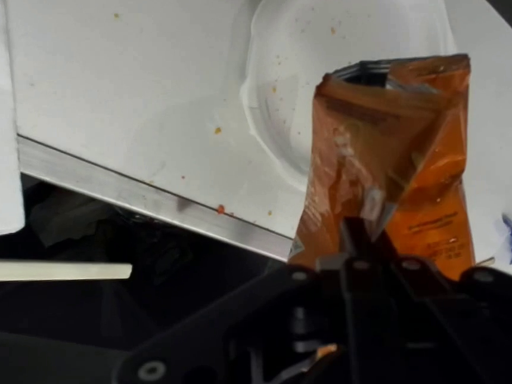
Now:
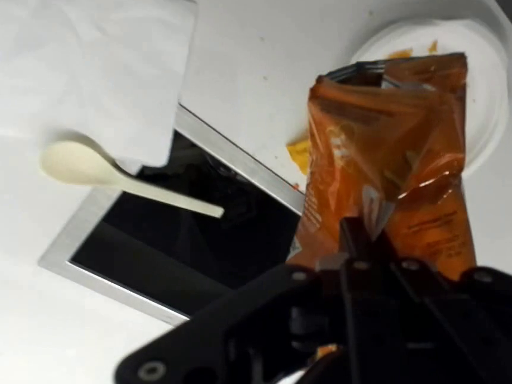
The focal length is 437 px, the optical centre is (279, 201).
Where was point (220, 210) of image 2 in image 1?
[128, 268]
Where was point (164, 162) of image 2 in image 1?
[20, 224]
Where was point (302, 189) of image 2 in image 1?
[231, 211]
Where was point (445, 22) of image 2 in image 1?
out of view
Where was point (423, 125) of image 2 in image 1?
moved
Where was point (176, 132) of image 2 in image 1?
[26, 177]
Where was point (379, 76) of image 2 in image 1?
moved
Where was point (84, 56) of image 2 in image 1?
out of view
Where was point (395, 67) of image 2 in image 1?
moved
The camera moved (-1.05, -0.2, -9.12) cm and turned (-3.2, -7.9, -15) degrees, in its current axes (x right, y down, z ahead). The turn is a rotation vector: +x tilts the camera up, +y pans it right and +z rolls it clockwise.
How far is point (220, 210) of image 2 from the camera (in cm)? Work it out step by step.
In image 1: (128, 268)
Lens distortion: small
With the camera's turn undone = (128, 268) rotated by (3.2, 7.9, 15) degrees = (184, 210)
Parallax in x = 184 - 220 = -36 px
Pixels from centre = 184 - 279 = -95 px
Depth = (focal length * move right - pixels from centre * move ahead) / parallax = (437 * (-1.05) - (-95) * (-9.12)) / (-36) = (-458.85 - 866.4) / (-36) = -1325.25 / (-36) = 36.8 cm
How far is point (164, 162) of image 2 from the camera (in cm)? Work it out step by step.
In image 1: (20, 224)
Lens distortion: small
With the camera's turn undone = (20, 224) rotated by (3.2, 7.9, 15) degrees = (100, 143)
Parallax in x = 100 - 164 = -64 px
Pixels from centre = 100 - 279 = -179 px
Depth = (focal length * move right - pixels from centre * move ahead) / parallax = (437 * (-1.05) - (-179) * (-9.12)) / (-64) = (-458.85 - 1632.48) / (-64) = -2091.33 / (-64) = 32.7 cm
